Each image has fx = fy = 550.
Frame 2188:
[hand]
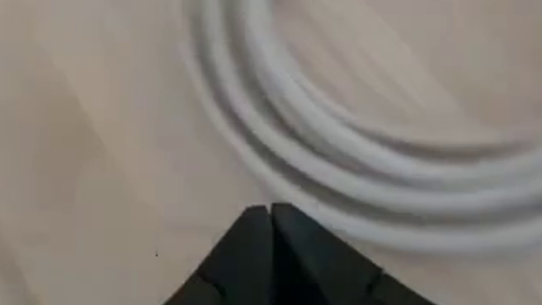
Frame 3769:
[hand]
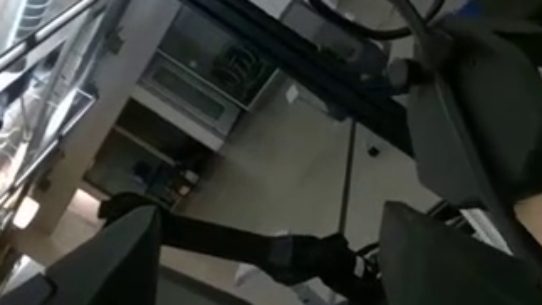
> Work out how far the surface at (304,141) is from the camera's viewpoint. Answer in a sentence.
The surface at (304,141) lies at roughly 469.9 cm from the camera.
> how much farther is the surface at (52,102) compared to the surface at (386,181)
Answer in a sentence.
Measured from the camera, the surface at (52,102) sits behind the surface at (386,181) by 165.9 cm.
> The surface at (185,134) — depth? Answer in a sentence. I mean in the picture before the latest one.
The surface at (185,134) appears at a camera distance of 16.3 cm.
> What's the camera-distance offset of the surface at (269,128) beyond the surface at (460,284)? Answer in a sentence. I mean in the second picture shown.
The depth gap between the surface at (460,284) and the farther surface at (269,128) is 483.7 cm.
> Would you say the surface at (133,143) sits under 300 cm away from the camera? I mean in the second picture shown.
No.
